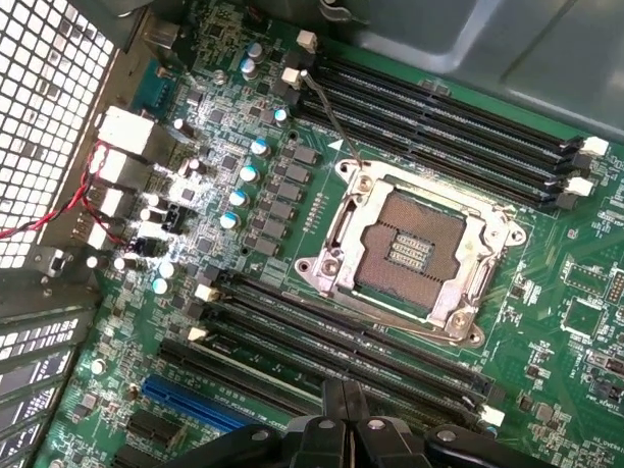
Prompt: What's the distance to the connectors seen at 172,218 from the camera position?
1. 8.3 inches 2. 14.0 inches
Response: 1

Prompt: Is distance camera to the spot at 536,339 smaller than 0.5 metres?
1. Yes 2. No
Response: 1

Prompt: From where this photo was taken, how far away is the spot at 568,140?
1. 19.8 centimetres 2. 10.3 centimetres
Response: 1

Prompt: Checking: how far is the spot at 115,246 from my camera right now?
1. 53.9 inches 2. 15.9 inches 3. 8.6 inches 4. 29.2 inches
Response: 3

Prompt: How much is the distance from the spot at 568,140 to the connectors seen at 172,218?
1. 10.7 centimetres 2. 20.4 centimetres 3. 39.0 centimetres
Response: 2

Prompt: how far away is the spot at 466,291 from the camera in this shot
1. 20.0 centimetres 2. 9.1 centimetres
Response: 1

